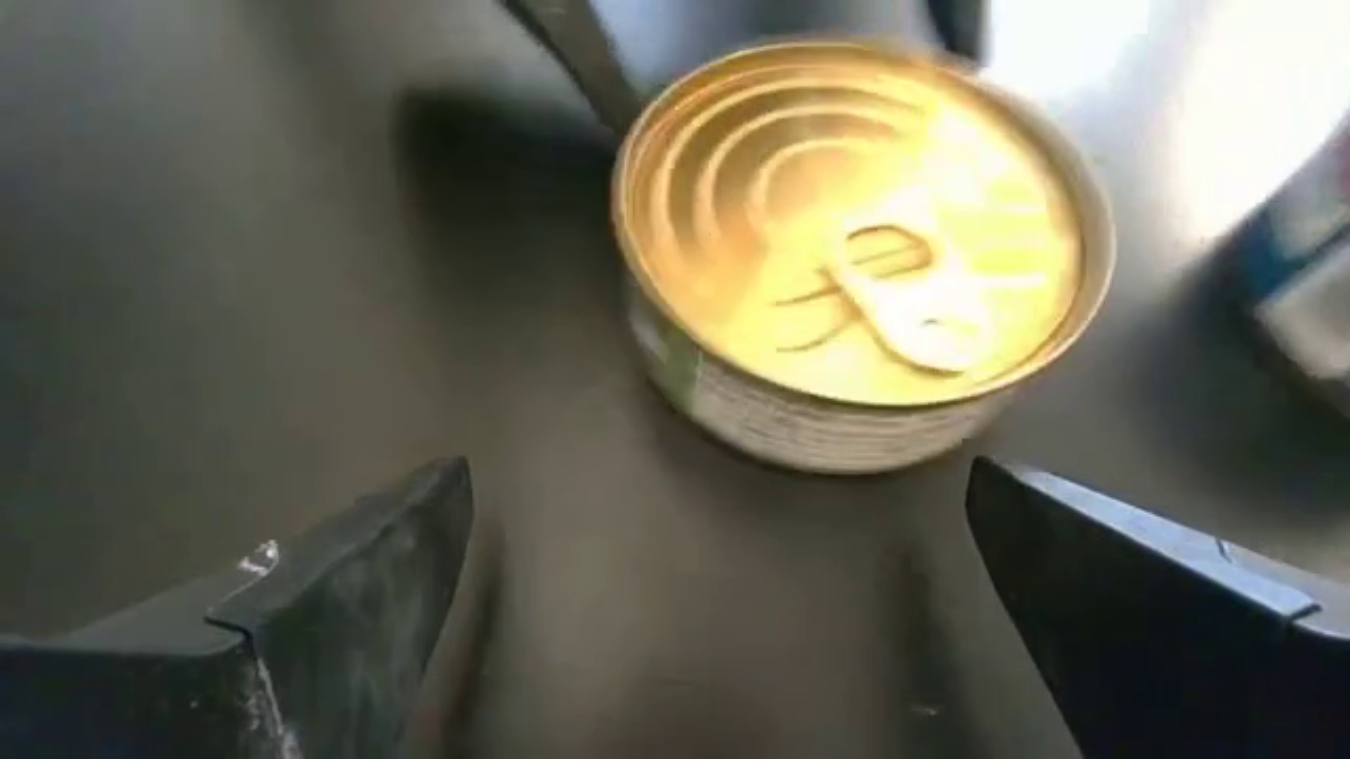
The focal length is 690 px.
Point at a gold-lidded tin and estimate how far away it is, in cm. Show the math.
Location: (832, 167)
Opposite edges: (627, 257), (1112, 257)
Apparent size = 1112 - 627 = 485 px
Actual size ~ 8.6 cm
Distance from the camera = focal length * actual size / apparent size = 690 * 8.6 / 485 = 12.2 cm
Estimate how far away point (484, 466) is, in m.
0.145
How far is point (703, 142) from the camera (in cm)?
13.3
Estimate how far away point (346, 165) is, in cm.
18.6
